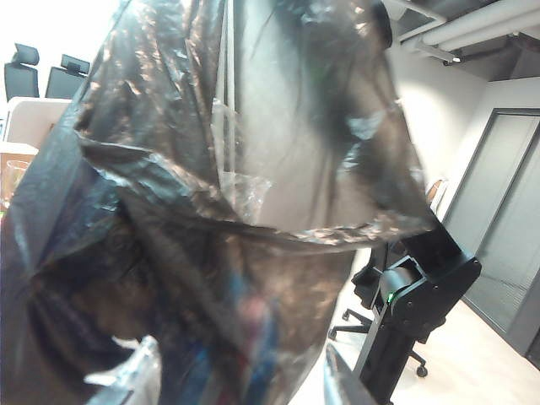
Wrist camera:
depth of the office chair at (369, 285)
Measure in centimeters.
267.0
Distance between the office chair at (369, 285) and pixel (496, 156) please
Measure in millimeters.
3210
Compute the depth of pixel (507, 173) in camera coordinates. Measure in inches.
179.4
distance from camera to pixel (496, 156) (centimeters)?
480.7
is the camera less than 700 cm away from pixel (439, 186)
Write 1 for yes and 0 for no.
1
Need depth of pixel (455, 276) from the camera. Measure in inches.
16.7
